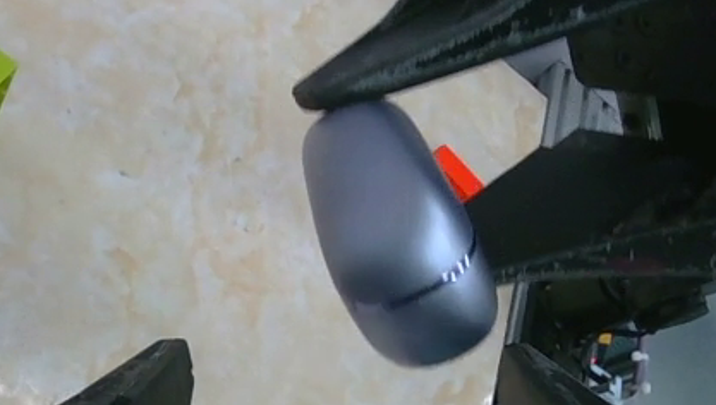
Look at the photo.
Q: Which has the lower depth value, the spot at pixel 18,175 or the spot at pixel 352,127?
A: spot at pixel 352,127
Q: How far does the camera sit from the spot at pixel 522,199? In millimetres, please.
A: 188
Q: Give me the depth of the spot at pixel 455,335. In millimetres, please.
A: 129
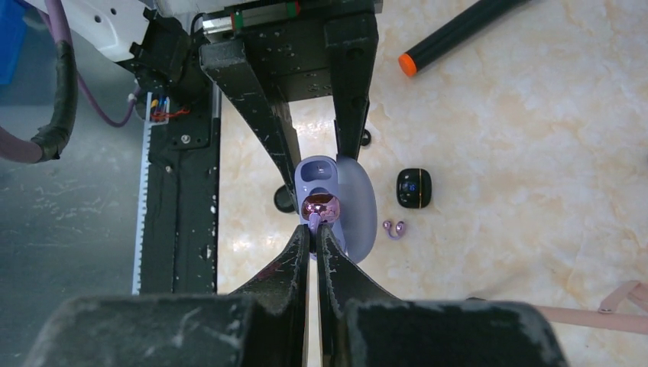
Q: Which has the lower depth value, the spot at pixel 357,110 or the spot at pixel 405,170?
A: spot at pixel 357,110
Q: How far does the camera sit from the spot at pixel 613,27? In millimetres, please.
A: 444
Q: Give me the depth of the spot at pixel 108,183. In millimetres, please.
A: 525
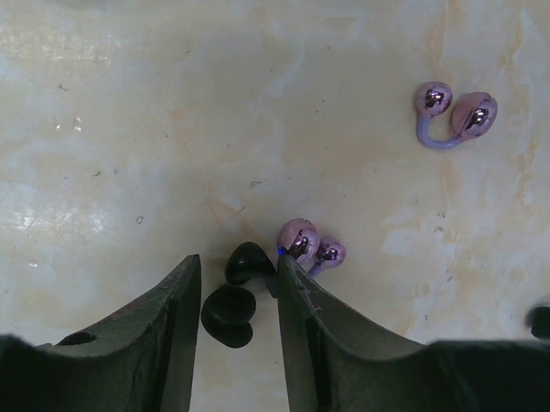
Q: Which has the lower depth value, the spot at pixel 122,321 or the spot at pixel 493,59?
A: spot at pixel 122,321
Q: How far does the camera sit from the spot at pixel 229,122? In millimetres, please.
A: 141
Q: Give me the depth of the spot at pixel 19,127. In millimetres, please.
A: 124
